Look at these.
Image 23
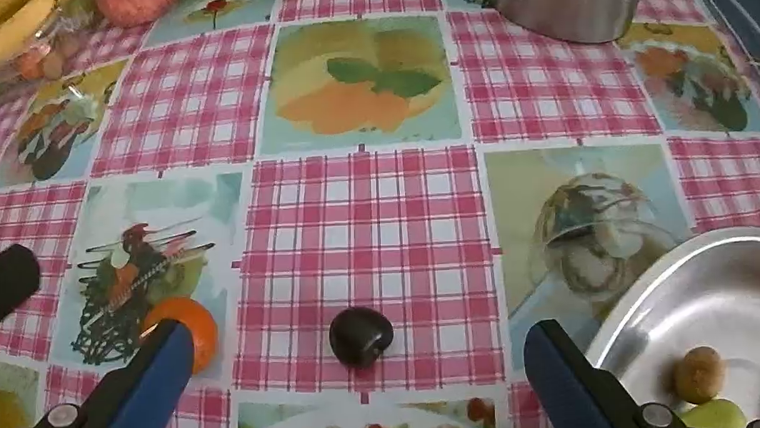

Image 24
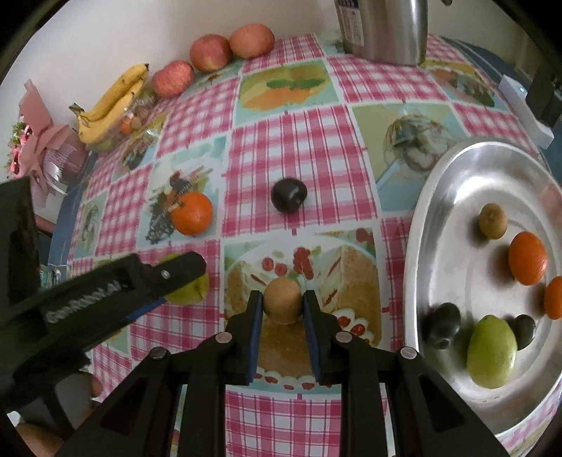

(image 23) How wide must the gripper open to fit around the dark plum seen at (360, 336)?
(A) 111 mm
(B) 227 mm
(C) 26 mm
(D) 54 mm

C

